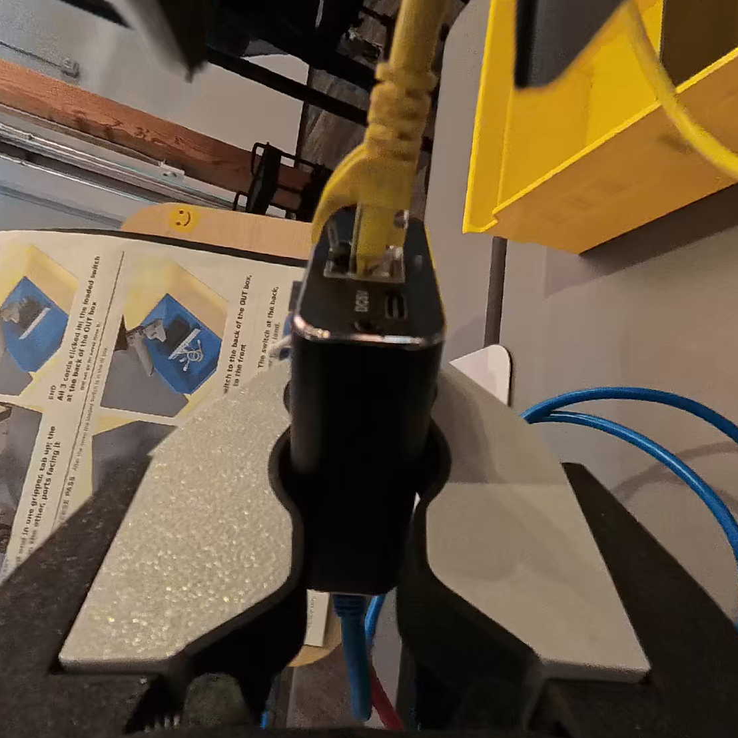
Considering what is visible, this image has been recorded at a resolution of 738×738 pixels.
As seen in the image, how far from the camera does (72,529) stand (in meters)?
0.077

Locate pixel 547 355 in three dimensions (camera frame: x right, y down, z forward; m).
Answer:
(0.147, -0.009, 0.446)

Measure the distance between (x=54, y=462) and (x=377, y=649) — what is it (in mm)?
385

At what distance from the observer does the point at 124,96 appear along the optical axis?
15.806ft

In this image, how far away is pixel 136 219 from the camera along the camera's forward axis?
447mm

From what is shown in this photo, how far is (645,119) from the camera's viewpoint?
10.89 inches

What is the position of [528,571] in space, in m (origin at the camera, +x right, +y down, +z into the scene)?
(0.022, 0.028, 0.073)

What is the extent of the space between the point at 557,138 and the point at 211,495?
1.514ft

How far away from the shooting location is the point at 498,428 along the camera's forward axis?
0.102m

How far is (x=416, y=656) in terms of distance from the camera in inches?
3.01

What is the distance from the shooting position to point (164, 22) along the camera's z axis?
0.070 meters

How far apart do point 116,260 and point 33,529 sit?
0.695ft

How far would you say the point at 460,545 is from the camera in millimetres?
77

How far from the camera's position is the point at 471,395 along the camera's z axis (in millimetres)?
111

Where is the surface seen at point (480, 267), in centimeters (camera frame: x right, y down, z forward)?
(11.8, -10.3, 57.3)
